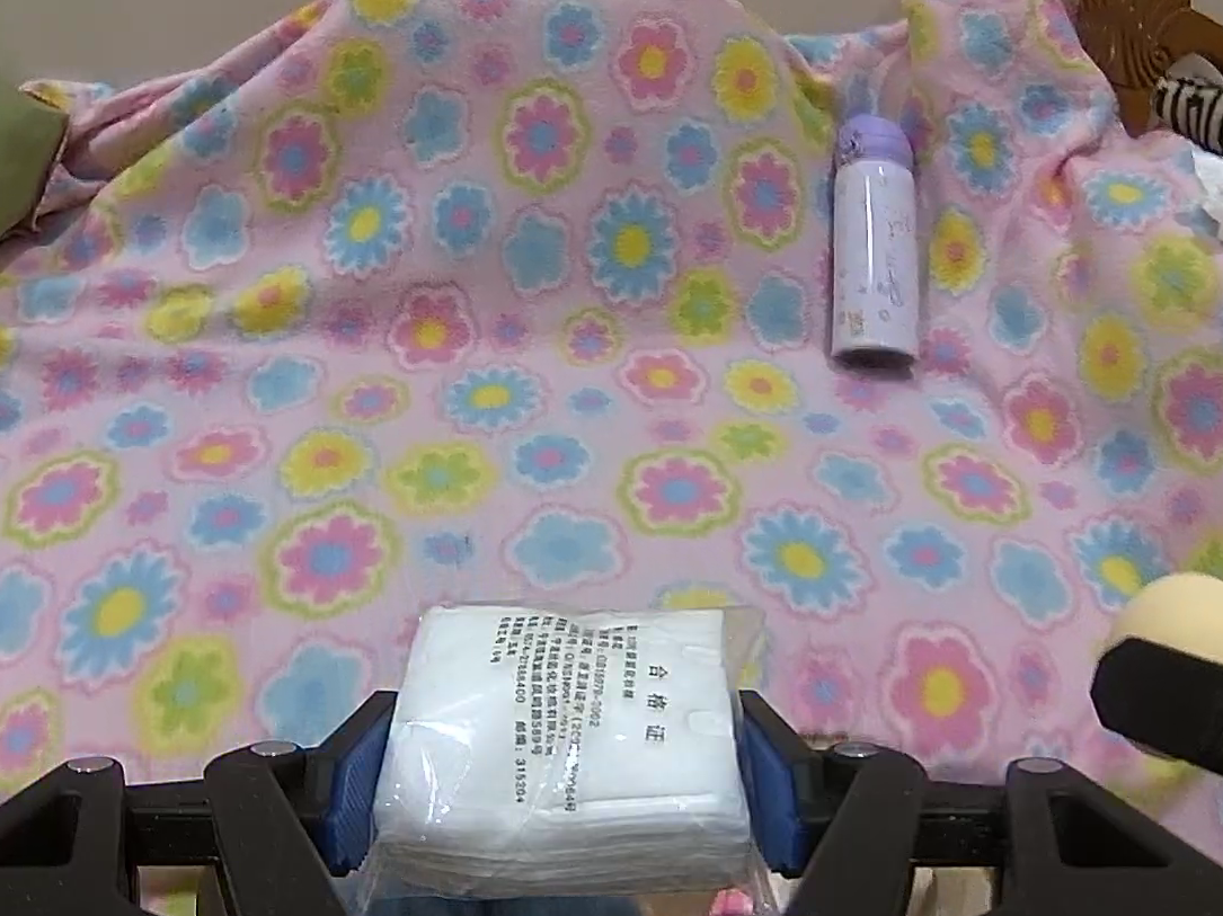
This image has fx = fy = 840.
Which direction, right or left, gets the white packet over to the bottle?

Right

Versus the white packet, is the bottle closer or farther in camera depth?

Farther

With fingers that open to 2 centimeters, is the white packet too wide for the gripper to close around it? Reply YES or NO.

YES

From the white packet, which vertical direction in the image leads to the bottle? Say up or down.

Up

